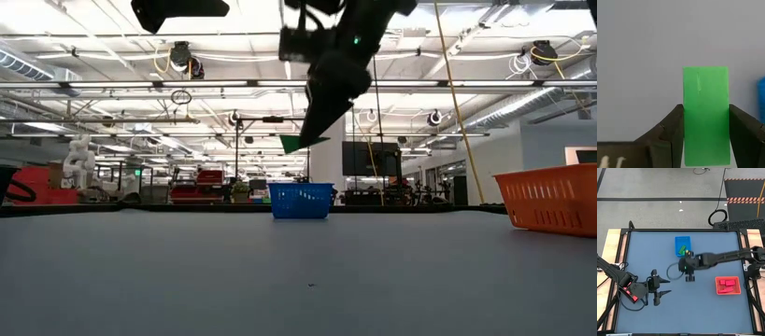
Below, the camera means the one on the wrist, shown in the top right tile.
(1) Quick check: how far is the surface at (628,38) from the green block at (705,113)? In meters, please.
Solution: Approximately 0.159 m
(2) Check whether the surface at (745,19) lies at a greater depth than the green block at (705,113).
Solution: Yes
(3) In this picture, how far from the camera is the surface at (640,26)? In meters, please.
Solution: Approximately 0.207 m
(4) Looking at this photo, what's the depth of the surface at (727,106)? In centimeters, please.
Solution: Approximately 9.5 cm
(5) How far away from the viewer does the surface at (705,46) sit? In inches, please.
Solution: Approximately 8.7 in
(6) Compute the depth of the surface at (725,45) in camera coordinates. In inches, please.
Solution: Approximately 8.9 in
